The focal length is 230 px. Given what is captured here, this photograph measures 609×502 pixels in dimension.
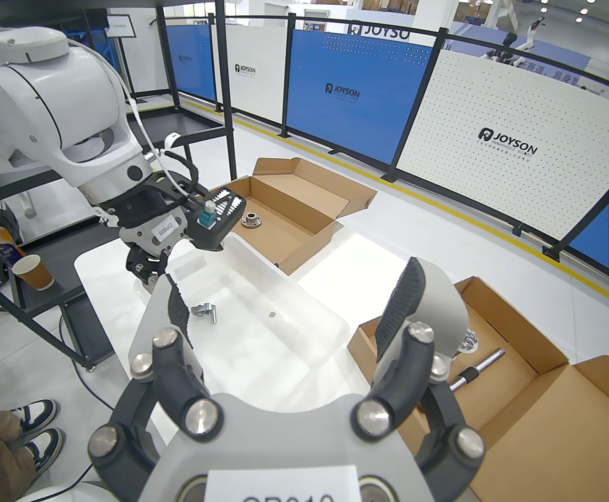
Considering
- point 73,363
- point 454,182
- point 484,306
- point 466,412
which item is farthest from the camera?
point 454,182

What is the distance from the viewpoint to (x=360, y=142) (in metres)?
2.004

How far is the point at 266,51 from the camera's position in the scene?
7.147ft

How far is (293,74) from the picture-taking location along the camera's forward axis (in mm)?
2112

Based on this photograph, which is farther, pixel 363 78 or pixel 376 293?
pixel 363 78

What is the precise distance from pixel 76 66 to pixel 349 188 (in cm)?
64.1

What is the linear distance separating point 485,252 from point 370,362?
5.157 feet

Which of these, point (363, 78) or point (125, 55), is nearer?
point (363, 78)

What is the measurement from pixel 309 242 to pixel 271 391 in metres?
0.275

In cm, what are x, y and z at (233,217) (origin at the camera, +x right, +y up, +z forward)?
(-6.9, 2.8, 24.4)

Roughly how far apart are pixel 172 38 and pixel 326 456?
426.8cm

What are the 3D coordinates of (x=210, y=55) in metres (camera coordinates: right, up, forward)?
(-1.044, 2.261, 2.603)

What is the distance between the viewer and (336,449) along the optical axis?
0.051 meters

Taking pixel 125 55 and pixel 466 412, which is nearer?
pixel 466 412

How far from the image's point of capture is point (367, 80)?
1.744 m

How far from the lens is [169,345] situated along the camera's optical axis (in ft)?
0.243

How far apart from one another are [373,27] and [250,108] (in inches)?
60.14

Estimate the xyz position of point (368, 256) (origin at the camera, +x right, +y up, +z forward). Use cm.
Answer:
(16.6, -3.0, 53.7)

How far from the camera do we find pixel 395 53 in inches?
61.29

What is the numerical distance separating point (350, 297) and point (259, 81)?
8.950 feet

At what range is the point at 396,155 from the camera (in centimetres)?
185.2

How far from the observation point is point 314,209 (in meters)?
0.601

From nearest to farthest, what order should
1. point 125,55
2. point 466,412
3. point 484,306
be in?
point 466,412 < point 484,306 < point 125,55
